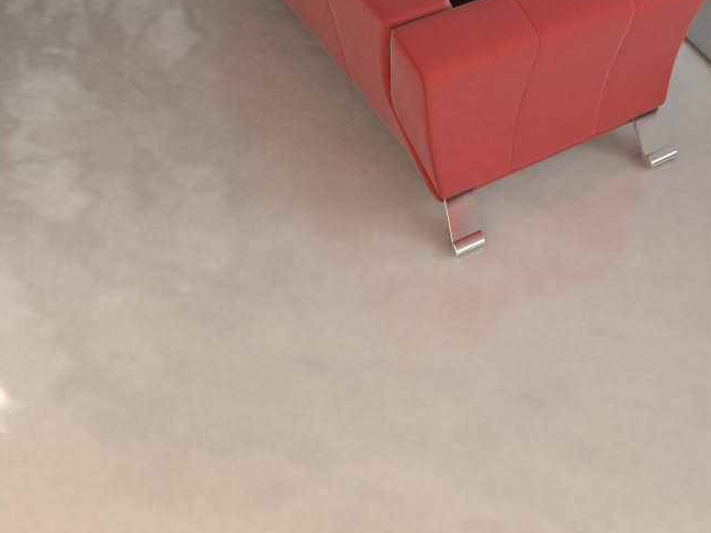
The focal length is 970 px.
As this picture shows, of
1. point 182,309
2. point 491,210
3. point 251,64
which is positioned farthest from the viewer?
point 251,64

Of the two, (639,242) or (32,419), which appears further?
(639,242)

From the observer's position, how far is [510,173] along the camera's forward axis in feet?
9.75

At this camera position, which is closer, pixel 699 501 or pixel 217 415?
pixel 699 501

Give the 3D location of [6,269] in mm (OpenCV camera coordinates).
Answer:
(-1069, 8, 2930)

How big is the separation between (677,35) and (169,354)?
1714 mm

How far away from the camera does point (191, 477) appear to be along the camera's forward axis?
2.49 m

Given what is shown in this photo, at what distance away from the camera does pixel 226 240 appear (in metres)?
2.97

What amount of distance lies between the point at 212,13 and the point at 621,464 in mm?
2226

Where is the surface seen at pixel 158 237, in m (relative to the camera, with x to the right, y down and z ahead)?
(-0.61, -0.09, 2.99)

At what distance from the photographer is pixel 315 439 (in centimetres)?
255

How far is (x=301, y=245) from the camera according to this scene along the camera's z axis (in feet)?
9.70

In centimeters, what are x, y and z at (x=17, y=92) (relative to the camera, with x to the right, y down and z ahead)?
(-121, -62, 342)

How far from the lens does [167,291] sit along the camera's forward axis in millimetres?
2863

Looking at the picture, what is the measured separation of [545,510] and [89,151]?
6.12ft

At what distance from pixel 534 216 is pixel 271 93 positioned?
3.36 feet

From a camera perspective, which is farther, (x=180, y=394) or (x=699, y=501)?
(x=180, y=394)

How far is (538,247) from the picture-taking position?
2.93m

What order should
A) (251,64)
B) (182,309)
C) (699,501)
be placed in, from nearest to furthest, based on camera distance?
(699,501) < (182,309) < (251,64)

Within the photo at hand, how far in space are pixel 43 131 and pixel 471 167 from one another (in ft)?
4.90

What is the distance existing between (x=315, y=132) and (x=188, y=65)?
589 millimetres

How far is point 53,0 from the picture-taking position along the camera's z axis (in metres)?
3.74

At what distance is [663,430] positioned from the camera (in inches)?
100
